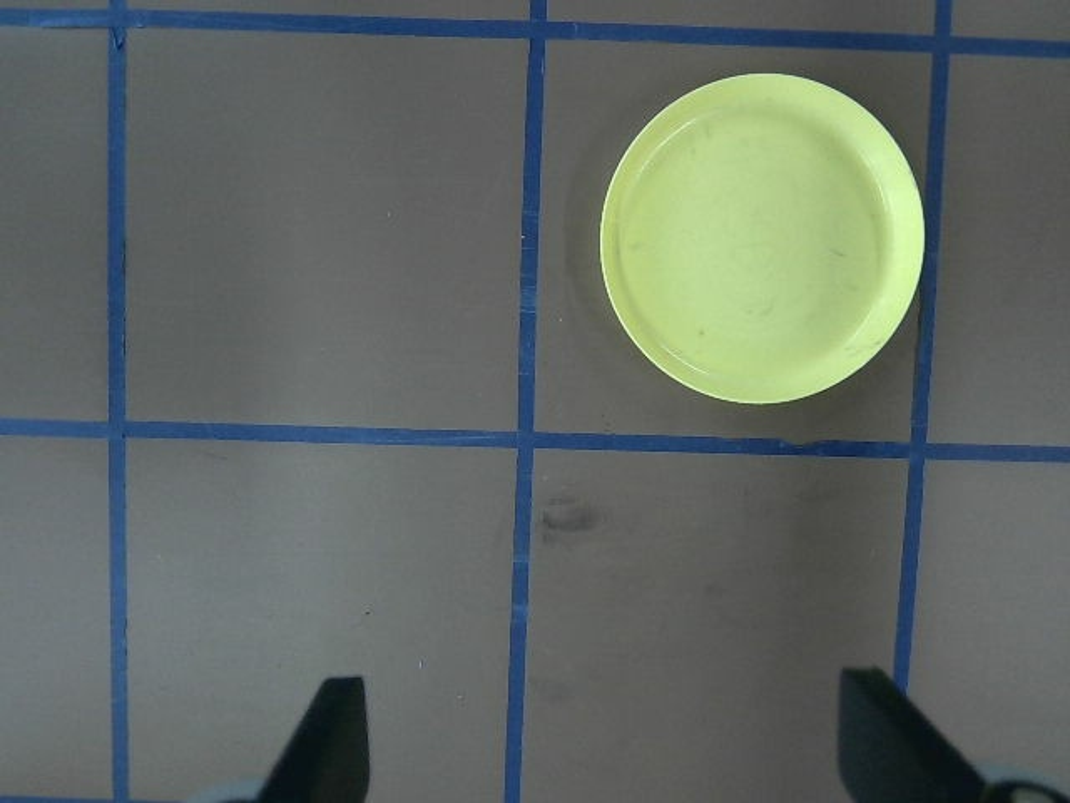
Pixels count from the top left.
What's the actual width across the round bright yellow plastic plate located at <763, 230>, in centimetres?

18.2

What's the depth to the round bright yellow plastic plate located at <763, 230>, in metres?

0.450

